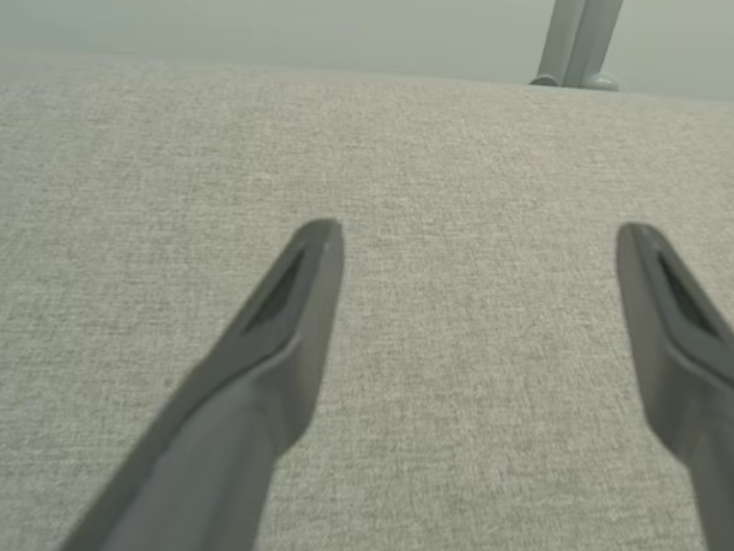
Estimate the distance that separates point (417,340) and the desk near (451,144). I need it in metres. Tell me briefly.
roughly 0.124 m
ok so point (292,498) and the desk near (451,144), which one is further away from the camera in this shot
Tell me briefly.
The desk near (451,144) is further away.
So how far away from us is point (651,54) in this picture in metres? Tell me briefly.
Looks like 0.672 m.
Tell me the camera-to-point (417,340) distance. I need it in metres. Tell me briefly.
About 0.213 m.
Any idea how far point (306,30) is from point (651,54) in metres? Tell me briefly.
I get 0.356 m.
